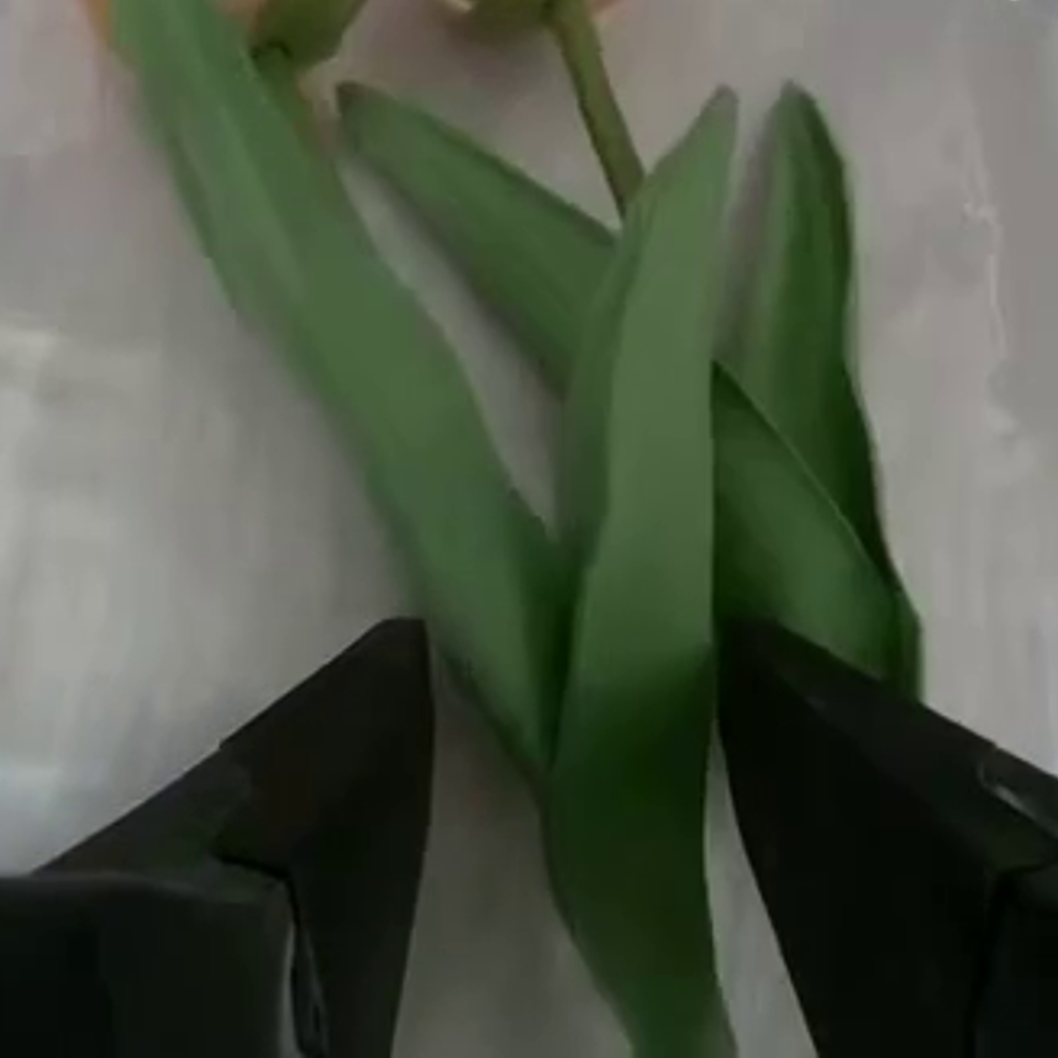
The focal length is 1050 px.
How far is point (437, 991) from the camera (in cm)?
10.5
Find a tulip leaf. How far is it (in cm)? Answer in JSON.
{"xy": [808, 575], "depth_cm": 11.1}
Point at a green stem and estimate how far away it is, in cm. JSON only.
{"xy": [572, 24], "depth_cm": 12.8}
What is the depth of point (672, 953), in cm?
10.1
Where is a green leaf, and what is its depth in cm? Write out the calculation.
Position in the image: (314, 288)
Endpoints: (303, 376), (419, 305)
Apparent span = sqrt((419 - 303)^2 + (376 - 305)^2) = 136 px
Real span: about 1.5 cm
Distance from the camera = focal length * real span / apparent span = 1050 * 1.5 / 136 = 11.6 cm
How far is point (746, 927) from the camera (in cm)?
11.1
